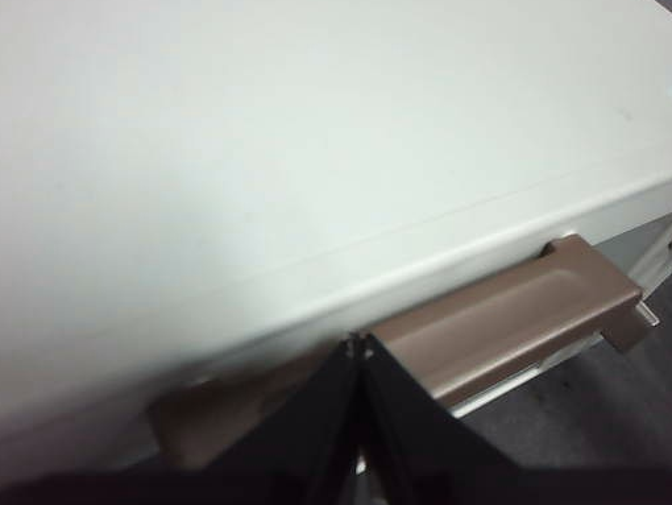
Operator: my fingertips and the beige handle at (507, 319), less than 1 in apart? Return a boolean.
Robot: false
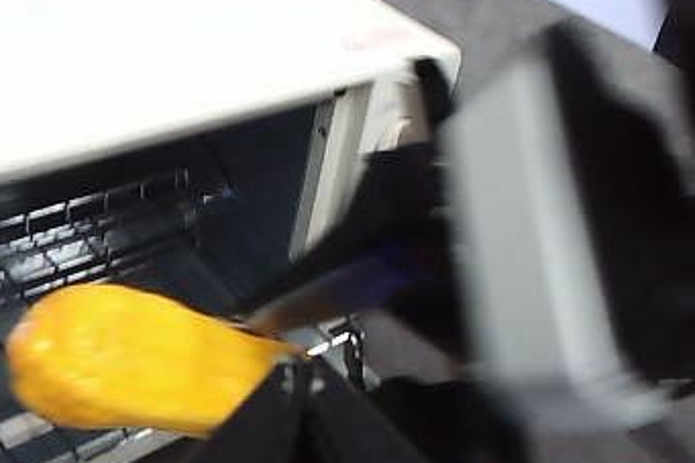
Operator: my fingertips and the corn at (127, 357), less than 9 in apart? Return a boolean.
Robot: true
